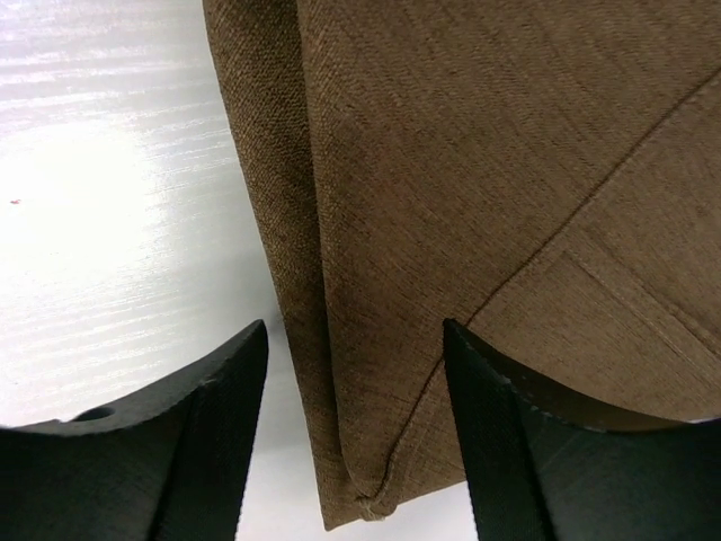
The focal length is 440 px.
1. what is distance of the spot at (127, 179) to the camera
Approximately 12.2 cm.
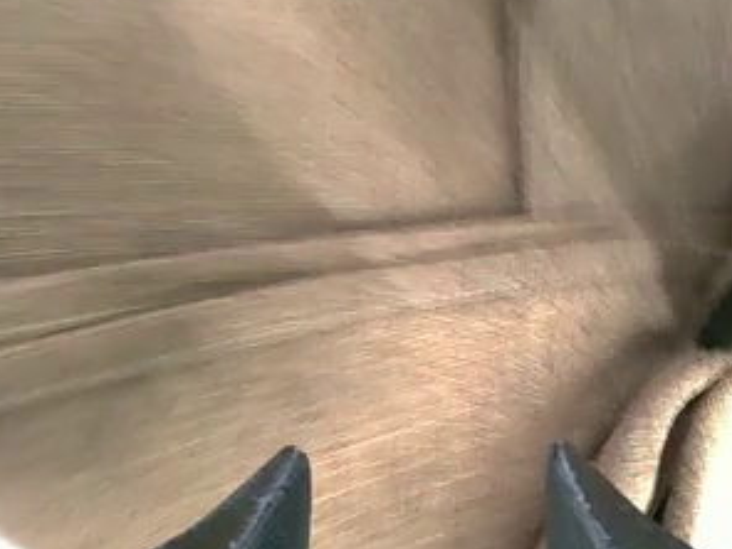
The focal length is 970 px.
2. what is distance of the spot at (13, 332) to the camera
Approximately 16.3 cm.
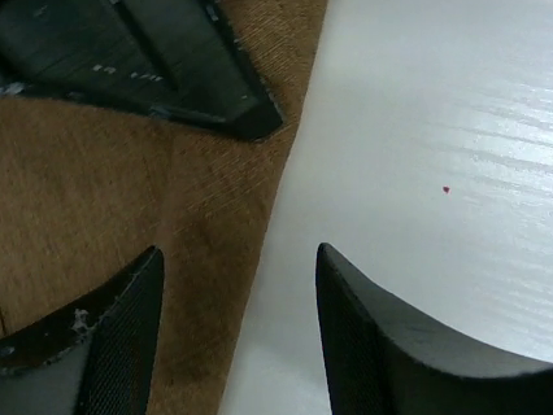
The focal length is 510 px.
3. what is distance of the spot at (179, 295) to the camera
Approximately 18.1 cm.
